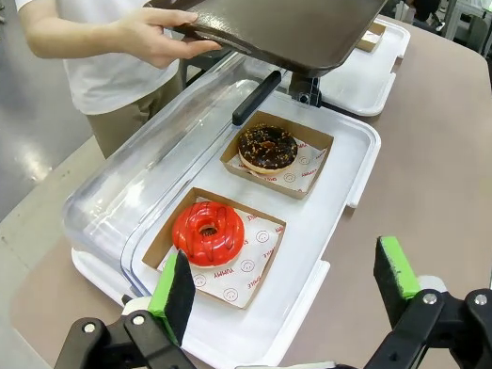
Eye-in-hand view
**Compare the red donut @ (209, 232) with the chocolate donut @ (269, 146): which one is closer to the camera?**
I'd say the red donut.

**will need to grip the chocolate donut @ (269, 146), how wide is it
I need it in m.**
It measures about 0.092 meters.

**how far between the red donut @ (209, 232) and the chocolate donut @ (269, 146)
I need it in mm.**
Estimated: 171 millimeters.

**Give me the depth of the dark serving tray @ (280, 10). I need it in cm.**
The camera is 50.4 centimeters from the dark serving tray @ (280, 10).

